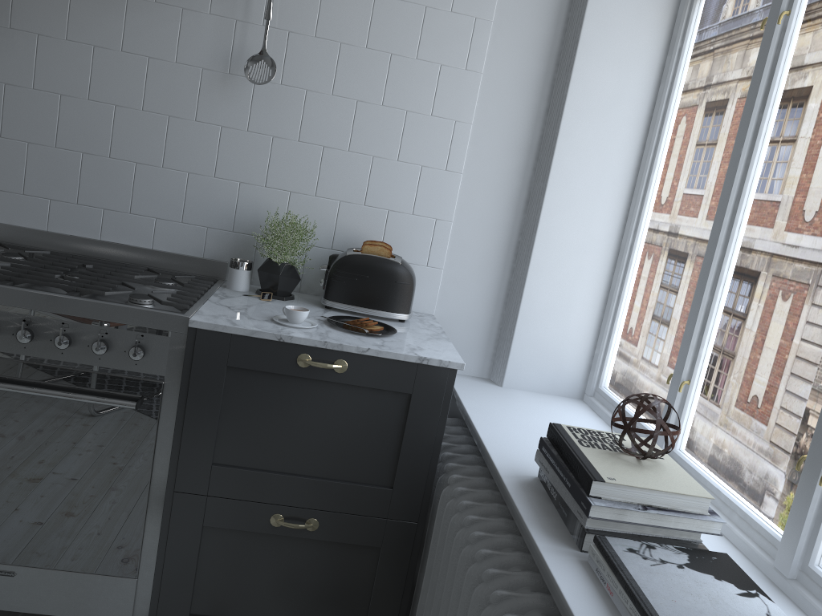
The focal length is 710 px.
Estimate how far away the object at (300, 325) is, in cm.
198.5
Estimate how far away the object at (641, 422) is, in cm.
157.6
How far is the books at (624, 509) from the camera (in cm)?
157.1
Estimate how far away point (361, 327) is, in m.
2.080
